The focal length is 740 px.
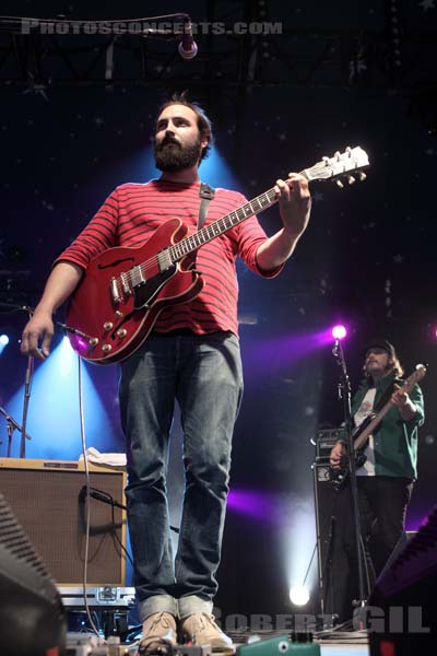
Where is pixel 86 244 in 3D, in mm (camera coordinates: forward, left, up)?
(3020, 536, 340)

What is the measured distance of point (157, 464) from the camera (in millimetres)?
2611

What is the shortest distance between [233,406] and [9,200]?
7.92 m

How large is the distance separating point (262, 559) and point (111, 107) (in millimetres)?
5757

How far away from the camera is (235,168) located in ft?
30.9

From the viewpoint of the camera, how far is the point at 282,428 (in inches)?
373

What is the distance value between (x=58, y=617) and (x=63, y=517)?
11.1 ft

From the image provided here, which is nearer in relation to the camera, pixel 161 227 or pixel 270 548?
pixel 161 227

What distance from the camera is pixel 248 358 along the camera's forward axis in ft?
32.4

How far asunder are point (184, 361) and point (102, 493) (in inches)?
90.8

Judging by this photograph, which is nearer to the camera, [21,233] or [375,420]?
[375,420]

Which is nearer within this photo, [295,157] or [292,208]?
[292,208]

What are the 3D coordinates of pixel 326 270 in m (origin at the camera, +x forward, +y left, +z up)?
(10.12, -1.47, 0.78)

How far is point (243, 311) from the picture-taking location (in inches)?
390

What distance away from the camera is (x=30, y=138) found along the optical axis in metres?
9.09

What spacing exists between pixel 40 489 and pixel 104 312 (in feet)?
7.02

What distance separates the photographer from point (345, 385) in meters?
5.91

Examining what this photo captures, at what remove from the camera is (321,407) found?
9516mm

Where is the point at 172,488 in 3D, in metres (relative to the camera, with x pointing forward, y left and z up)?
(7.11, 0.44, -1.53)

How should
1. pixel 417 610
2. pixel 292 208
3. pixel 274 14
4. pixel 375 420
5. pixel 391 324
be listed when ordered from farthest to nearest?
pixel 391 324 → pixel 274 14 → pixel 375 420 → pixel 292 208 → pixel 417 610

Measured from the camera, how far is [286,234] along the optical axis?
2732 mm

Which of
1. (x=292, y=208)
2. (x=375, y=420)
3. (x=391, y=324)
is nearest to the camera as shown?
(x=292, y=208)

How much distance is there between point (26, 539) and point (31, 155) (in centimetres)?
858
